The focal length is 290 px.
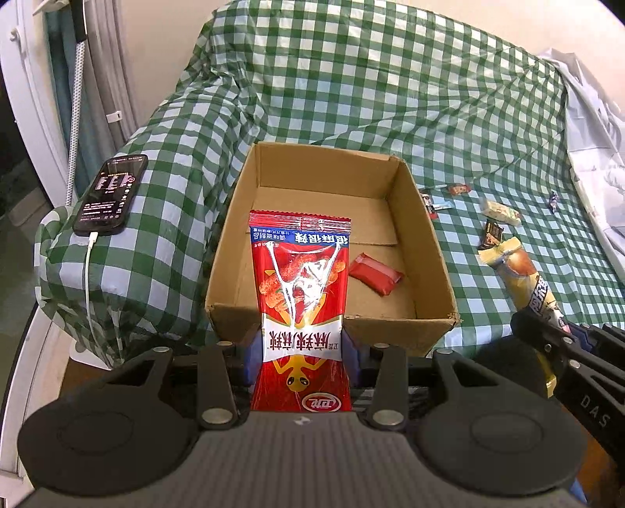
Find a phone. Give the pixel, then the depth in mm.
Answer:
(111, 194), 315 mm

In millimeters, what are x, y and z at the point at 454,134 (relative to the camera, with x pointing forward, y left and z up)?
(664, -412, 346)

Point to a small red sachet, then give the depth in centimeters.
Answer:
(375,272), 43.4 centimeters

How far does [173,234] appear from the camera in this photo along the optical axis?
0.359 m

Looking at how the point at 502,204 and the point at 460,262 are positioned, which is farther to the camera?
the point at 502,204

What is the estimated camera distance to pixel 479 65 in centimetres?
58.6

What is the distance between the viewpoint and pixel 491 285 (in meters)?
0.474

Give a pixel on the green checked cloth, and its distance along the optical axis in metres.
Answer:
(372, 90), 0.664 metres

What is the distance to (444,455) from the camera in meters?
0.043

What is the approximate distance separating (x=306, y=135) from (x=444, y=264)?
1.741ft

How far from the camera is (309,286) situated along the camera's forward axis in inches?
5.85

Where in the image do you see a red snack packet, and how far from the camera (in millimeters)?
[300, 308], 147 millimeters

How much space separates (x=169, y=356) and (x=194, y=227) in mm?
349

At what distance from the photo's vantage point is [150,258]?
312 mm

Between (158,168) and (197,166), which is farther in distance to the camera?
(197,166)

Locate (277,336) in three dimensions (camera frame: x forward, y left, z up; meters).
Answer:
(0.144, 0.014, -0.039)

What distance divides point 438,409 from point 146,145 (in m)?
0.515

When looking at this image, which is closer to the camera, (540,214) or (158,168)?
(158,168)

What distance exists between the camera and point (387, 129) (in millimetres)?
638

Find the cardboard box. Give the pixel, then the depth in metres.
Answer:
(425, 241), 0.394 metres

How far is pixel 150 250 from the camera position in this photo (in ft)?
1.037

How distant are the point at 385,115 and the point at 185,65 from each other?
0.696 meters
